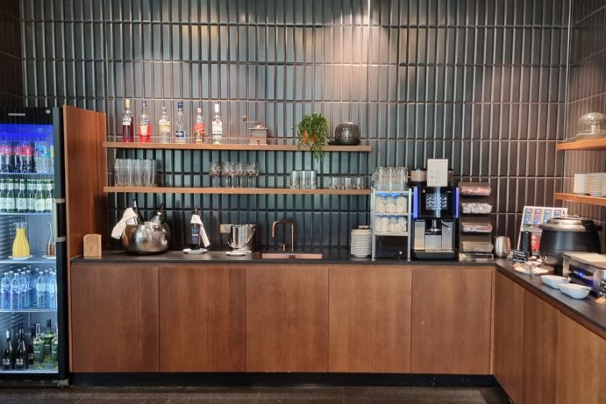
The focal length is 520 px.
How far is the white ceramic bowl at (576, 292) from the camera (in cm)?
263.9
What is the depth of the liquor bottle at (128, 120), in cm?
410.5
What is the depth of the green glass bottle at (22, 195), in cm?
378.1
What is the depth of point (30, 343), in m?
3.887
